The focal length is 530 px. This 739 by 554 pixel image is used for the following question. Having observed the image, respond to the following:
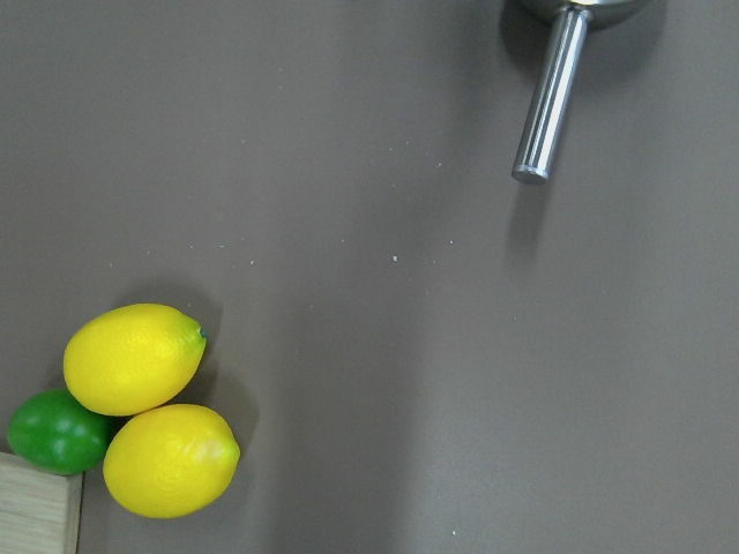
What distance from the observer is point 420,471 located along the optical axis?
34.0 cm

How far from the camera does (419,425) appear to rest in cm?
34.0

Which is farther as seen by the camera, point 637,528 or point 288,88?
point 288,88

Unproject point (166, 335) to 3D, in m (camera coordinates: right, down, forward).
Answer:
(-0.124, 0.037, 0.325)

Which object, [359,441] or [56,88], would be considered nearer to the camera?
[359,441]

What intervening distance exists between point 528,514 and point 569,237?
172 millimetres

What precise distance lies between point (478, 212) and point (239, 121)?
0.173 meters

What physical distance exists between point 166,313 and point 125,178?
11.3 centimetres

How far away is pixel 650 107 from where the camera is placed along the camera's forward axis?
12.55 inches

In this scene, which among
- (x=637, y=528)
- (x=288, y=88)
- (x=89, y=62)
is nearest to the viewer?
(x=637, y=528)

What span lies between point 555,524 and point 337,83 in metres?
0.311

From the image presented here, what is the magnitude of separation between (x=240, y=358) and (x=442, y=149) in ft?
0.633

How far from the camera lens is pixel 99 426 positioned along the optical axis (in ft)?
1.136

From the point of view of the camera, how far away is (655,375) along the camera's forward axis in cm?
31.6

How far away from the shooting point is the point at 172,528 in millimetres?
369

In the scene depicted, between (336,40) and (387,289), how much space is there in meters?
0.168

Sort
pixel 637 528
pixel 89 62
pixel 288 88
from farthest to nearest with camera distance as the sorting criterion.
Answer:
pixel 89 62 > pixel 288 88 > pixel 637 528

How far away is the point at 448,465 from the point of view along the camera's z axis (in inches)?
13.26

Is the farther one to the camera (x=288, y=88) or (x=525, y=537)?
(x=288, y=88)

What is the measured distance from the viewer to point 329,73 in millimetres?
355

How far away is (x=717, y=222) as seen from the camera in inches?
12.26

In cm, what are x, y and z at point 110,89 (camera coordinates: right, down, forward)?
(-18.8, -13.4, 38.4)

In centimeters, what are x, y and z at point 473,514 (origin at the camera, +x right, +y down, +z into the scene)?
(6.4, 14.9, 33.3)
